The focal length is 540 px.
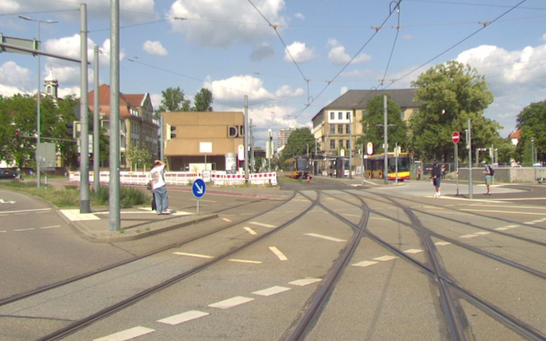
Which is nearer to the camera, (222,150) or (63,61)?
(63,61)

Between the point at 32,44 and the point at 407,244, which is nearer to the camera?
the point at 407,244

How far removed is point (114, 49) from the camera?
12.6m

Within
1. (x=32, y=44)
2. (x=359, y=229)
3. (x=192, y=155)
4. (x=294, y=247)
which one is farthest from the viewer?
(x=192, y=155)

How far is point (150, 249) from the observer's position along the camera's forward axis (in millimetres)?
10715

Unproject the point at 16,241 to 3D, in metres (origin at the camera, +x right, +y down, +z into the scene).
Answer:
(-6.10, 1.63, 13.12)

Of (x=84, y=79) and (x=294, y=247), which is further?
(x=84, y=79)

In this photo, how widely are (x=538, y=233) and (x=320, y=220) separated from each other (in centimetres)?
630

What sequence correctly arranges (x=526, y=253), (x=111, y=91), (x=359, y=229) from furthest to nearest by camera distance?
1. (x=359, y=229)
2. (x=111, y=91)
3. (x=526, y=253)

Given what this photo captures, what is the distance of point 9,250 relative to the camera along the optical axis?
1129 centimetres

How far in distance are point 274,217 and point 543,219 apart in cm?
823

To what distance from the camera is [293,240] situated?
11.7 meters

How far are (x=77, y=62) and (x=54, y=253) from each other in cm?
1050

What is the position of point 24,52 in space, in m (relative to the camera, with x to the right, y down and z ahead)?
(-8.31, -3.85, 18.40)

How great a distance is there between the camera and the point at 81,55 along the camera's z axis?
63.6 ft

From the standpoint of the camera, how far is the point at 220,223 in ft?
53.6

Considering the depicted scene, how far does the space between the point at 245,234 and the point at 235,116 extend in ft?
158

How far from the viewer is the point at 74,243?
12219mm

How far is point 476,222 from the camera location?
15.3m

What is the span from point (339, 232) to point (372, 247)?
2.78m

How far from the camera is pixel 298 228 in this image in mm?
14486

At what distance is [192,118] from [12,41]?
4208cm

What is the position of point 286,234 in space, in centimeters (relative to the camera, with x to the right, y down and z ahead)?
(32, 147, 1293)
